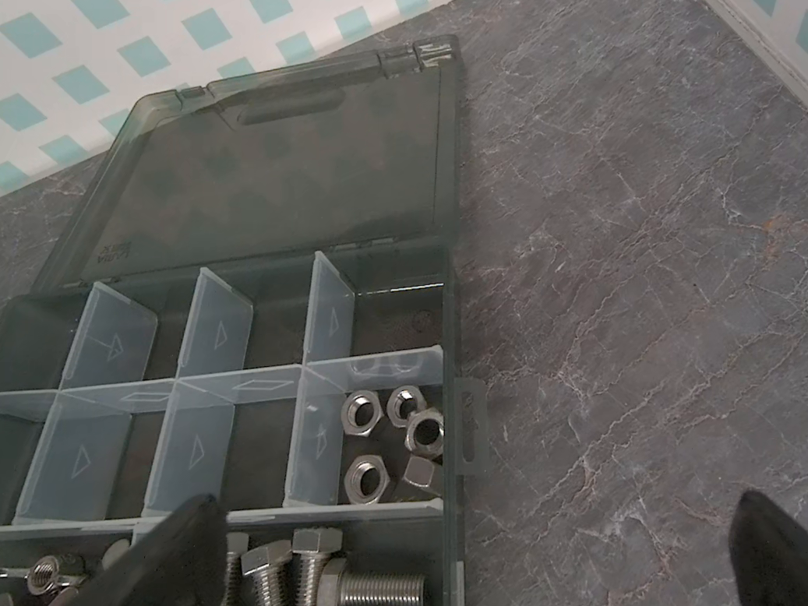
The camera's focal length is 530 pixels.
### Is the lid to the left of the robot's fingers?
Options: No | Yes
Yes

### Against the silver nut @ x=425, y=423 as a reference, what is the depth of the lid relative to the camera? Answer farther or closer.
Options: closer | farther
farther

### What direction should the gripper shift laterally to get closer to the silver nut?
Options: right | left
left

